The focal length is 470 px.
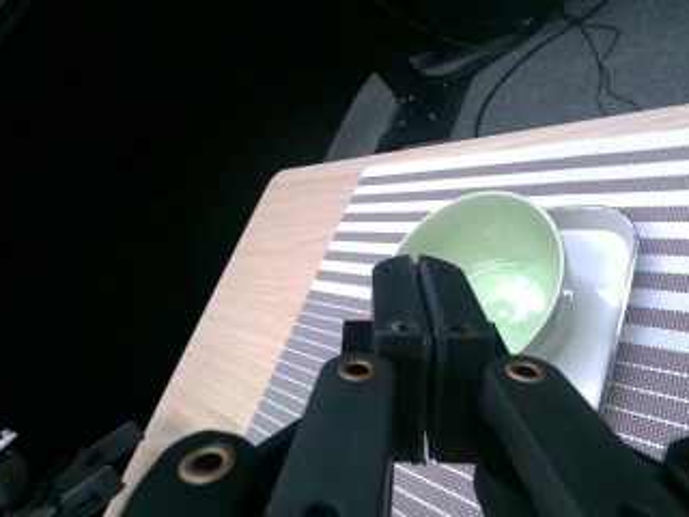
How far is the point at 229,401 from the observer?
1.592 feet

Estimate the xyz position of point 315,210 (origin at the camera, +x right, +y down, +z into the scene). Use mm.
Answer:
(-33, -57, 549)

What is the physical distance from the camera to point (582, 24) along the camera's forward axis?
1.46 metres

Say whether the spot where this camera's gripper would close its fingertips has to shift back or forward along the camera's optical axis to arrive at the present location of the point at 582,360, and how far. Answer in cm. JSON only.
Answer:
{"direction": "forward", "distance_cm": 15.2}

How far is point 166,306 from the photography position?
1.23 meters

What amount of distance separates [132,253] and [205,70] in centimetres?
52.9

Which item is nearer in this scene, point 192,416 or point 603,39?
point 192,416

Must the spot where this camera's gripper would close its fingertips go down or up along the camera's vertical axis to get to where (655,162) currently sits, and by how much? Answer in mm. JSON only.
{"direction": "up", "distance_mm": 69}

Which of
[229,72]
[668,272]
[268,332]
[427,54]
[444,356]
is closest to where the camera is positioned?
[444,356]

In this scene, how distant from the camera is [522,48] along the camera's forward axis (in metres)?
1.60

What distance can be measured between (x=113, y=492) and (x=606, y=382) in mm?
378

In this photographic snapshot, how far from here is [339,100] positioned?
1660mm

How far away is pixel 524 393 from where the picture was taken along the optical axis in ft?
0.21

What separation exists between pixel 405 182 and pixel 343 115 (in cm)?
130.6

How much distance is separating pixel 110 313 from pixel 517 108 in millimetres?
1311

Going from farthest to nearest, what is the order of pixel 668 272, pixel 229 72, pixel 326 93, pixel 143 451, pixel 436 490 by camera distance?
1. pixel 326 93
2. pixel 229 72
3. pixel 143 451
4. pixel 436 490
5. pixel 668 272

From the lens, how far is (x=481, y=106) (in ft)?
5.25

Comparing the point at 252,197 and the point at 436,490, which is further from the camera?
the point at 252,197

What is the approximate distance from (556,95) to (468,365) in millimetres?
1539

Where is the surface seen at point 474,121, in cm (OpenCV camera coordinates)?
(44.7, -46.9, 158.4)

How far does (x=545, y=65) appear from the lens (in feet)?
4.87

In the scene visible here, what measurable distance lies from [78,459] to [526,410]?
1.747 feet

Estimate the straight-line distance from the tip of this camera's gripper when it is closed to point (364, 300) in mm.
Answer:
307

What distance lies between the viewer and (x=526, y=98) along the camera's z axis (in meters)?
1.47

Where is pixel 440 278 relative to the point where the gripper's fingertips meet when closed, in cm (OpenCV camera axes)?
(0.6, -0.2, -1.4)

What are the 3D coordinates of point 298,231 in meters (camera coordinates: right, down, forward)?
(-0.054, -0.032, 0.551)

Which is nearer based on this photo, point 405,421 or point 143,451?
point 405,421
